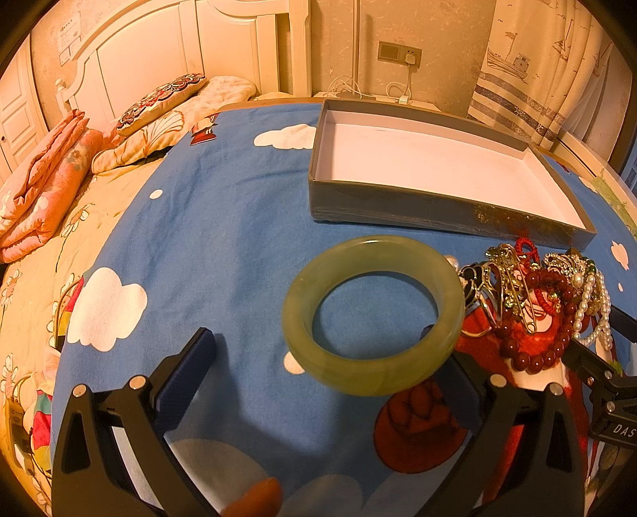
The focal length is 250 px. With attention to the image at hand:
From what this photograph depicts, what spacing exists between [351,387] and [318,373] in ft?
0.045

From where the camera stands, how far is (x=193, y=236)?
152 millimetres

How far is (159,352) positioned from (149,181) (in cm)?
18.0

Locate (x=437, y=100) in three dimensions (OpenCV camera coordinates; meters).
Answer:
(0.521, -0.700, 0.801)

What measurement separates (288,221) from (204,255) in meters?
0.059

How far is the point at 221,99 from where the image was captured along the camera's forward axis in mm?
631

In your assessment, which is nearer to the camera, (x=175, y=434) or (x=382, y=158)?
(x=175, y=434)

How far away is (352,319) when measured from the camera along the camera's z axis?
120 mm

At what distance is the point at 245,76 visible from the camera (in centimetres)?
75.9

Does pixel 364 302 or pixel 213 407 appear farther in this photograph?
pixel 364 302

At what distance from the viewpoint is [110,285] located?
0.405 feet

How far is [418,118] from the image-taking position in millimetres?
235

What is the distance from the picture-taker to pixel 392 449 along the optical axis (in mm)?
81

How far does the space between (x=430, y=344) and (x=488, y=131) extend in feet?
0.997

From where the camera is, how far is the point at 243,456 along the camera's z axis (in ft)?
0.258

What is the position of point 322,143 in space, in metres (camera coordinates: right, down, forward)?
(0.004, -0.103, 0.197)

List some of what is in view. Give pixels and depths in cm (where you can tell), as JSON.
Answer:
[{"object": "pale green jade bangle", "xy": [374, 314]}, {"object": "folded pink quilt", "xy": [40, 179]}, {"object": "tray", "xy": [438, 211], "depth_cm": 13.9}, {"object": "curtain", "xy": [537, 72]}]

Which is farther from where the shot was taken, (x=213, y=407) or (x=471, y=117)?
(x=471, y=117)
